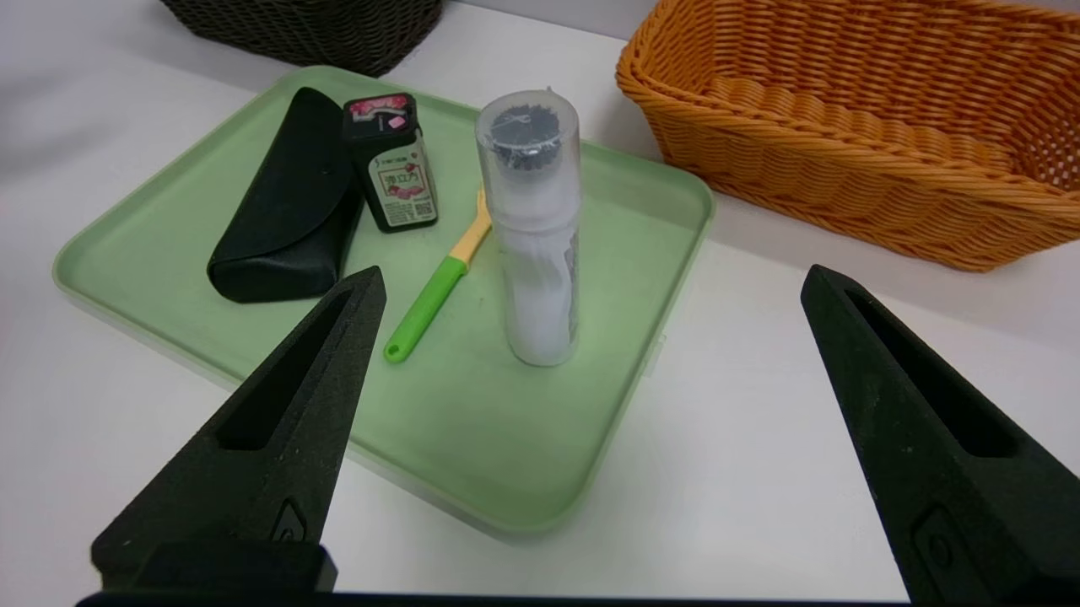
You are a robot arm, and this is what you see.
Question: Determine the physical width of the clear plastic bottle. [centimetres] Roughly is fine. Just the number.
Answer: 3

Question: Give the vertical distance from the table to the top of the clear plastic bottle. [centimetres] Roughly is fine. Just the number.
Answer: 15

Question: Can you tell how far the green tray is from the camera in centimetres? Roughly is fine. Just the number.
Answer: 29

